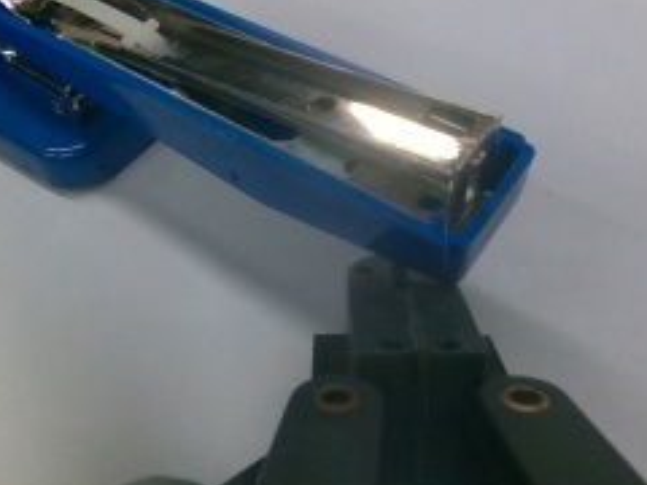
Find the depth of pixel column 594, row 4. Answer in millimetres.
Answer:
169 millimetres
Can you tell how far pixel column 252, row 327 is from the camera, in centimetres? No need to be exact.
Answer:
11 centimetres
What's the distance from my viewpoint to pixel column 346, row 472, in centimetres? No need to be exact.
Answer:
6 centimetres
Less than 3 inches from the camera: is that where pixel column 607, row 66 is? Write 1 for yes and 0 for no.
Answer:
0
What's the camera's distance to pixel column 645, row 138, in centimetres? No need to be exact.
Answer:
14 centimetres
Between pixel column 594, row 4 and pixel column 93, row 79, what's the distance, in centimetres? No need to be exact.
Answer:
14 centimetres
